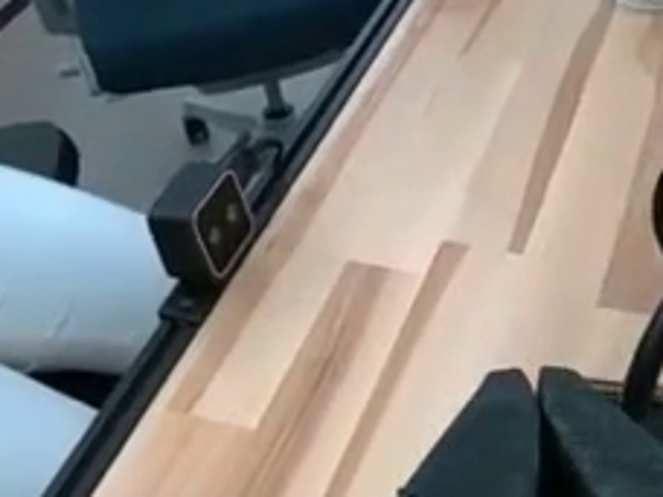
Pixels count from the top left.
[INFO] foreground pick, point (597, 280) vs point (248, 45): Point (597, 280)
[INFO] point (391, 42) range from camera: 66.0 cm
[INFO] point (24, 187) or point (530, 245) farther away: Point (24, 187)
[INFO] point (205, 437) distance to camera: 43.6 cm
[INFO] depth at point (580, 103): 57.5 cm
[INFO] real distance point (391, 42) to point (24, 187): 29.3 cm
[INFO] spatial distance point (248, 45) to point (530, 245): 92.6 cm
